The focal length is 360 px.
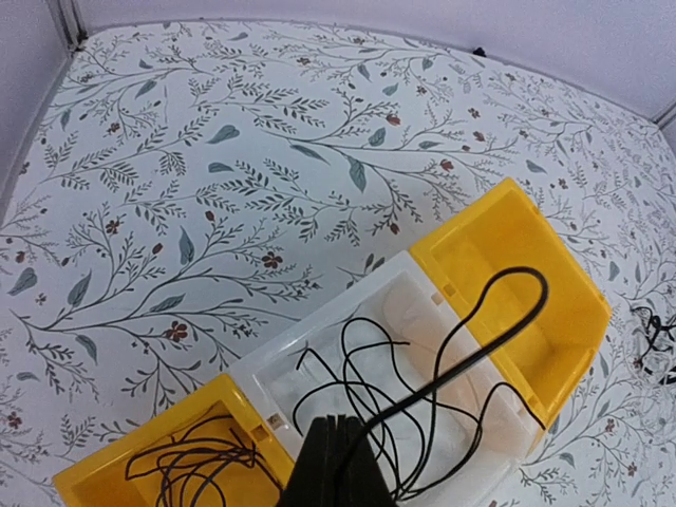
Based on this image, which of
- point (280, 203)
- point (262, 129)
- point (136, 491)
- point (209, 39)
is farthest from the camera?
point (209, 39)

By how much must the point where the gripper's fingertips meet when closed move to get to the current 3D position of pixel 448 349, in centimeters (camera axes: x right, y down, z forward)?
(6.8, 0.9, 11.0)

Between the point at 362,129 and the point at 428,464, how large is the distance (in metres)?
0.307

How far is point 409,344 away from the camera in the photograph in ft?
0.811

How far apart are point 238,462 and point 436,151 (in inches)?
13.08

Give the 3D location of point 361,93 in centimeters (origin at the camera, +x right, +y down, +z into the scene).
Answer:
(3.0, -17.0, 37.1)

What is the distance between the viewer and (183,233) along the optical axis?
0.270 meters

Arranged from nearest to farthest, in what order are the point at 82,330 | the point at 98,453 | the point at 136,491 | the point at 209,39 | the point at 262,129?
the point at 98,453, the point at 136,491, the point at 82,330, the point at 262,129, the point at 209,39

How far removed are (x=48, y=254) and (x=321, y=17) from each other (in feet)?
1.466

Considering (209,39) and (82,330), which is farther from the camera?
(209,39)

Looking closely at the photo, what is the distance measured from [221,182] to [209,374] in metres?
0.158

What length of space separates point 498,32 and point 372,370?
1.739 feet

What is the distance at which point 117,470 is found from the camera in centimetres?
13.9

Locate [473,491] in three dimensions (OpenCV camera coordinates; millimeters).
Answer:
(92, 161, 189)

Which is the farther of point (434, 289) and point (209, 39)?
point (209, 39)

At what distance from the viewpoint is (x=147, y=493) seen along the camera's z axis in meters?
0.184

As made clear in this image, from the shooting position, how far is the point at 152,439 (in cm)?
14.4

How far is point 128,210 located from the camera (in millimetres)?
269

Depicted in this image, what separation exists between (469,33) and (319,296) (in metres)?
0.474

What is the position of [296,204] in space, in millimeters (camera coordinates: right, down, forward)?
(-32, -37, 299)

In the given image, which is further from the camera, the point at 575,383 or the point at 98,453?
the point at 575,383

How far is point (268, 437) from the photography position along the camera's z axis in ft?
0.507

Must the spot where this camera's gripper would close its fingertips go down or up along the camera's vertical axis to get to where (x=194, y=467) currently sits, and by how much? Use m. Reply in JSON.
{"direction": "down", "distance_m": 0.094}

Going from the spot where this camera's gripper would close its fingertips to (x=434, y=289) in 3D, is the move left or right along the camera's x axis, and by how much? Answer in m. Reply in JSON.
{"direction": "right", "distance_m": 0.058}

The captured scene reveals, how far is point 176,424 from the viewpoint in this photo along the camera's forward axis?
15.0 centimetres

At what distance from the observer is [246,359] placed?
169mm

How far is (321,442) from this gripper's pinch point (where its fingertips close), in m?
0.018
